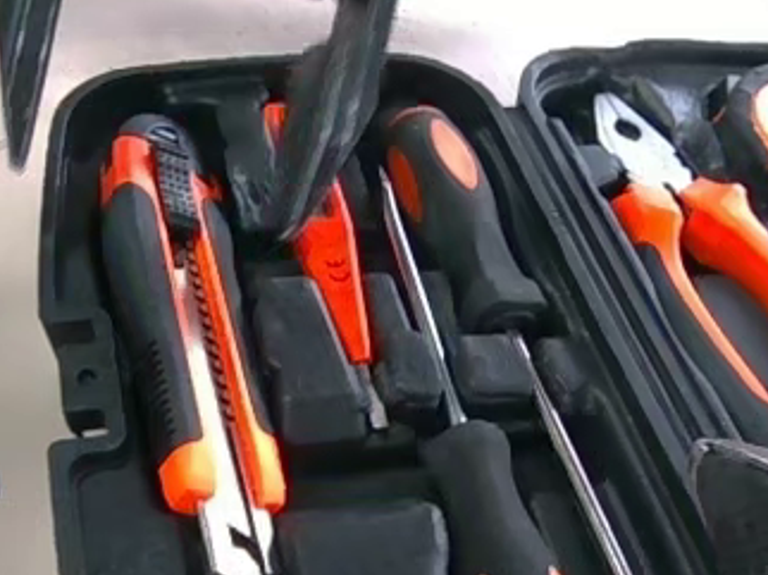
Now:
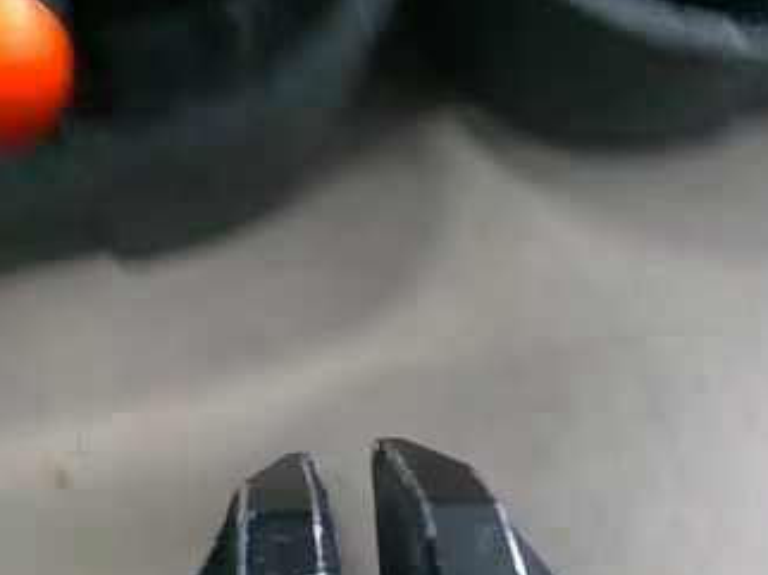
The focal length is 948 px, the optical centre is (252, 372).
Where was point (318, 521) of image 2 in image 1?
out of view
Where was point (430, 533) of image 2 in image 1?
on the gripper
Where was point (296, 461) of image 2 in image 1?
out of view
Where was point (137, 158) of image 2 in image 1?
out of view
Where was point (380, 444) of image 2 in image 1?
out of view
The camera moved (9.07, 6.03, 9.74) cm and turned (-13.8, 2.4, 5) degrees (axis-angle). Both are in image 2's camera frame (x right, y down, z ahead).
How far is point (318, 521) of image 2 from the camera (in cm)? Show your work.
Match in image 1: out of view, so can't triangulate
Depth by eye: about 7.9 cm
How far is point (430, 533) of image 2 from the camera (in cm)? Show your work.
Match in image 1: it moves with the camera, so can't triangulate
Depth by eye: about 7.5 cm
